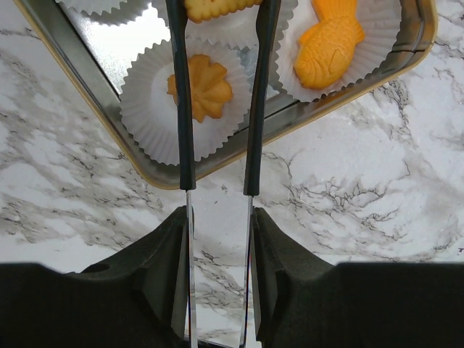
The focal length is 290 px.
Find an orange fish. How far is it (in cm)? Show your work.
Position in the image: (328, 45)
Edges: (303, 34), (354, 51)
Span in the image = sqrt((354 - 303)^2 + (51 - 34)^2) = 54 px
Actual span: about 3.4 cm
Depth = focal length * actual span / span in the image = 290 * 3.4 / 54 = 18.3 cm
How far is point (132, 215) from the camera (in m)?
0.237
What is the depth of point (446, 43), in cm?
20.9
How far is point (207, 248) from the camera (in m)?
0.257
